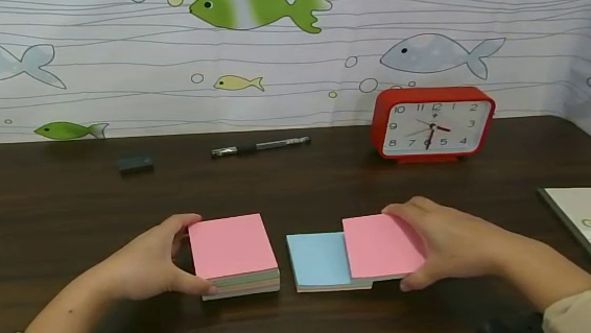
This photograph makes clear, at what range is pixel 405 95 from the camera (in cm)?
64.9

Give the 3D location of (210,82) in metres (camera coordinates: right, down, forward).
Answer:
(-0.117, -0.128, 0.657)

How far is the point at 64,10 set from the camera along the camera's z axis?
0.532m

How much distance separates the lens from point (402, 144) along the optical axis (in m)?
0.682

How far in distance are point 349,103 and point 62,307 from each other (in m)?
0.517

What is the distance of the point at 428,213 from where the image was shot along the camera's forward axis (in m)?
0.470

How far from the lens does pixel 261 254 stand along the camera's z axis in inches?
18.72

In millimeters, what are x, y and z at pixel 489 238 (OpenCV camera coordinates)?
(159, 66, 424)

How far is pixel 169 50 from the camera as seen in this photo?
1.981 ft

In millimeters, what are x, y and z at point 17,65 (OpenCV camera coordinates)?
(-346, -140, 564)

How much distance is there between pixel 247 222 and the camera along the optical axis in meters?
0.495

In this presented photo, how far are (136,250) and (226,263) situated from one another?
8.5 cm

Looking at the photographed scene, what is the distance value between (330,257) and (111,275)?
0.226 m

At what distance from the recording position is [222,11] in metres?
0.580

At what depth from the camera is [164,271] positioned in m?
0.401

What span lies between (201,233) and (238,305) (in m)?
0.085

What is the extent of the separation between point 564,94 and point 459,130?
22.5cm

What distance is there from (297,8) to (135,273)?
40.6cm
